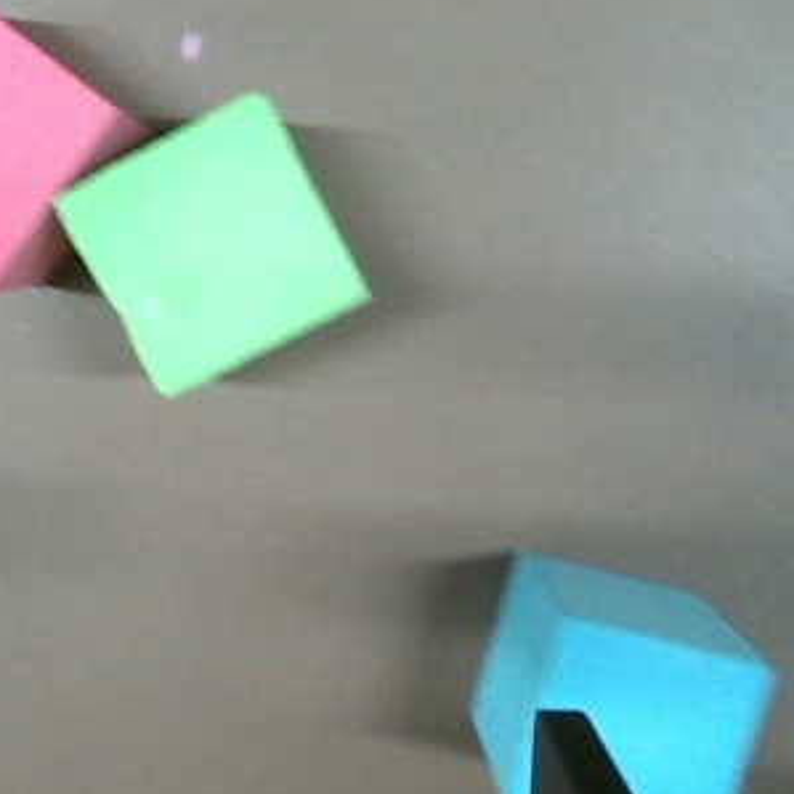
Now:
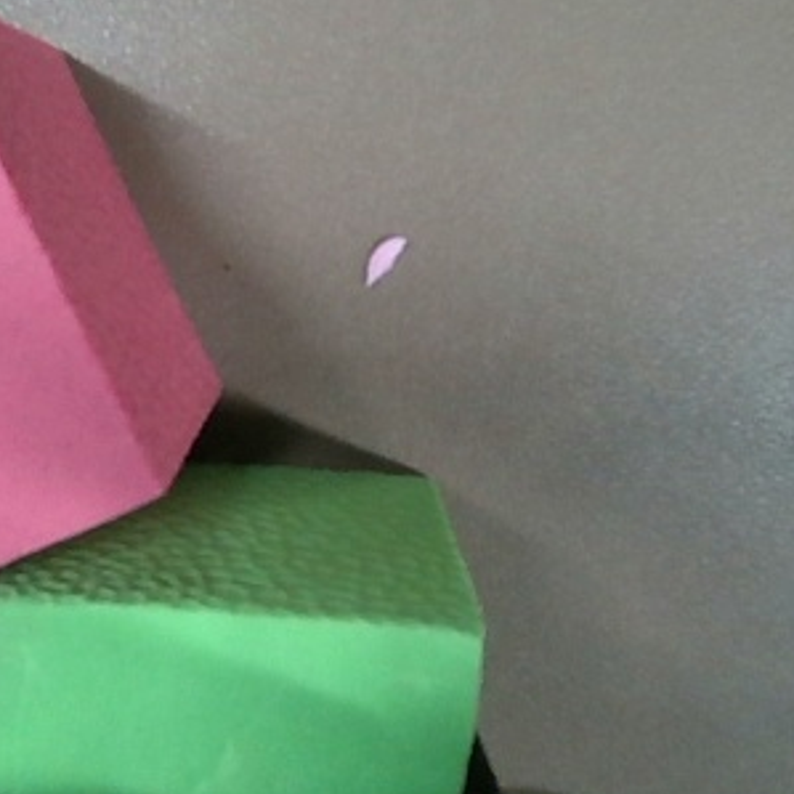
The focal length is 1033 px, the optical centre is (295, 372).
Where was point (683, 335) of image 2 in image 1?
[349, 16]
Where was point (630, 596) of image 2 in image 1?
[386, 160]
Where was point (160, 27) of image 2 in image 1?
out of view
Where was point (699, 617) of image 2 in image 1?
[426, 156]
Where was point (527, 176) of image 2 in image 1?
out of view
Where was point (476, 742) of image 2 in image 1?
on the gripper
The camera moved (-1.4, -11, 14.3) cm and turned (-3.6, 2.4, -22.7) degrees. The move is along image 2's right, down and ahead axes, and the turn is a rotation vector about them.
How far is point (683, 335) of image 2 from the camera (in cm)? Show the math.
In image 1: (349, 16)
Lens distortion: small
Without the rotation = (349, 16) rotated by (3.6, -2.4, 22.7) degrees = (456, -14)
Disparity in y = -14 - 335 = -349 px
Pixels from centre = -14 - 372 = -386 px
Depth = (focal length · move down - pixels from centre · move ahead) / disparity = (1033 · (-11) - (-386) · 14.3) / (-349) = (-11363 - (-5519.8)) / (-349) = -5843.2 / (-349) = 16.7 cm
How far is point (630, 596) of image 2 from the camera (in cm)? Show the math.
In image 1: (386, 160)
Lens distortion: small
Without the rotation = (386, 160) rotated by (3.6, -2.4, 22.7) degrees = (433, 138)
Disparity in y = 138 - 596 = -458 px
Pixels from centre = 138 - 372 = -234 px
Depth = (focal length · move down - pixels from centre · move ahead) / disparity = (1033 · (-11) - (-234) · 14.3) / (-458) = (-11363 - (-3346.2)) / (-458) = -8016.8 / (-458) = 17.5 cm
